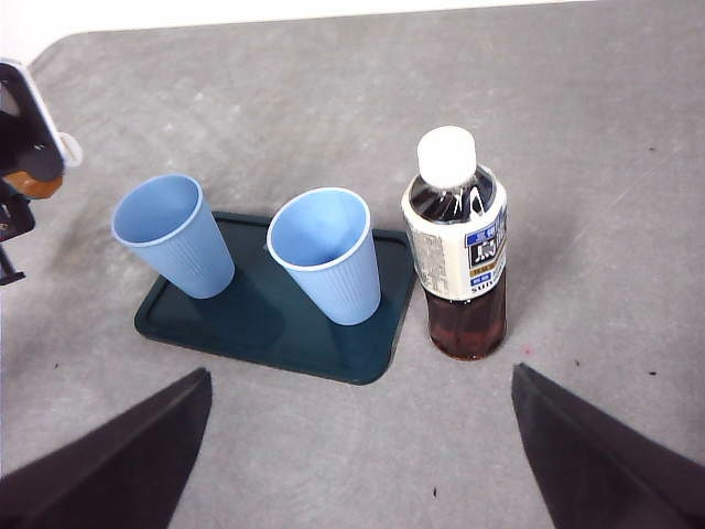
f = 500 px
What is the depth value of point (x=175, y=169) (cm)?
63.6 centimetres
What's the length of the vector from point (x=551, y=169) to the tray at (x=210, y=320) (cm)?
37.4 centimetres
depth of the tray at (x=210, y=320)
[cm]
48.4 centimetres
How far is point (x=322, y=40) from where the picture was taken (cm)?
74.0 centimetres
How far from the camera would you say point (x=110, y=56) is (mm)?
848 millimetres
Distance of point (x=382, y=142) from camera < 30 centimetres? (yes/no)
no
